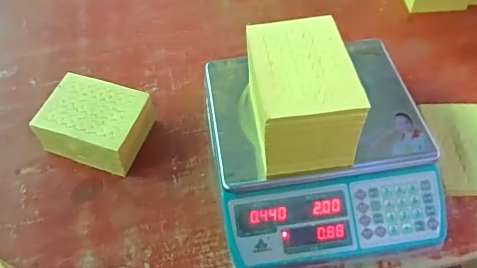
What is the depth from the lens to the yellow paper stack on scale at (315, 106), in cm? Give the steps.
Opposite edges: (309, 17), (309, 173)
Actual size across the view ~ 21.0 cm
Apparent size = 173 - 17 = 156 px
Focal length ~ 390 px
Distance from the camera = focal length * actual size / apparent size = 390 * 21.0 / 156 = 52.5 cm
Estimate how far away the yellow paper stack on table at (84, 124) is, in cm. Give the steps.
Opposite edges: (42, 105), (145, 140)
Actual size across the view ~ 18.3 cm
Apparent size = sqrt((145 - 42)**2 + (140 - 105)**2) = 109 px
Distance from the camera = focal length * actual size / apparent size = 390 * 18.3 / 109 = 65.5 cm
